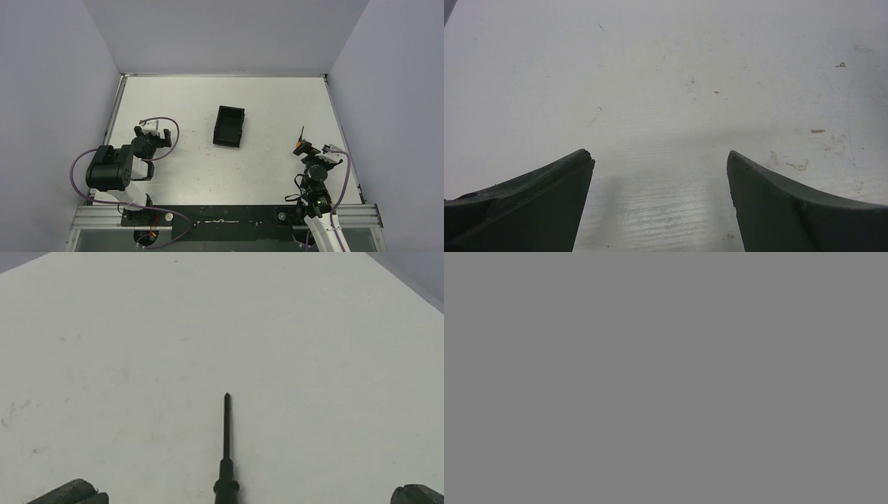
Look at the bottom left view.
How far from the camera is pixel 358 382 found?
345 millimetres

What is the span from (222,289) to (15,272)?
0.833 ft

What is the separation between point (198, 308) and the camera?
0.45m

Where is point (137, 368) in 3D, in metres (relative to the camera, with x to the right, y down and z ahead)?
(-0.067, -0.007, 0.413)

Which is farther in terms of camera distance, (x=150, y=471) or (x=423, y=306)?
(x=423, y=306)

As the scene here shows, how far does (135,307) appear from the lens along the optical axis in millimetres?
474

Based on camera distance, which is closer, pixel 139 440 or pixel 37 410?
pixel 139 440

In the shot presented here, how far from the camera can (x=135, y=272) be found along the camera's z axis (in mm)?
517

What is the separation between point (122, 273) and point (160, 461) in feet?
0.81

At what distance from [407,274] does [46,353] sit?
1.067 ft

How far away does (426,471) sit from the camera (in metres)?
0.28

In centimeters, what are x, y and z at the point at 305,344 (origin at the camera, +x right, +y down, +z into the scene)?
(6.4, -2.5, 38.5)

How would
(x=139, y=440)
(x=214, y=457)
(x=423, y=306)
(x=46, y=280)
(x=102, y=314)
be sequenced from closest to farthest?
(x=214, y=457), (x=139, y=440), (x=423, y=306), (x=102, y=314), (x=46, y=280)

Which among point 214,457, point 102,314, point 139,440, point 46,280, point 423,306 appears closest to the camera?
point 214,457

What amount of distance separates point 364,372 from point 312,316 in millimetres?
76

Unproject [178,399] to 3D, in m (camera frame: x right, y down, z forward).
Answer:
(-0.031, 0.017, 0.376)

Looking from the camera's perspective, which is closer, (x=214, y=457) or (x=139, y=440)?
(x=214, y=457)

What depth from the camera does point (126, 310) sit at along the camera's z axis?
47.3cm

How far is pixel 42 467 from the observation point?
0.36 meters

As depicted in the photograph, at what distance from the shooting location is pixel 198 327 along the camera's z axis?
430mm

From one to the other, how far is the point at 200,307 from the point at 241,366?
0.09 m

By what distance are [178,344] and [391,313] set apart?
171 millimetres

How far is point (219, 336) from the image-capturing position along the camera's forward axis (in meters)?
0.42
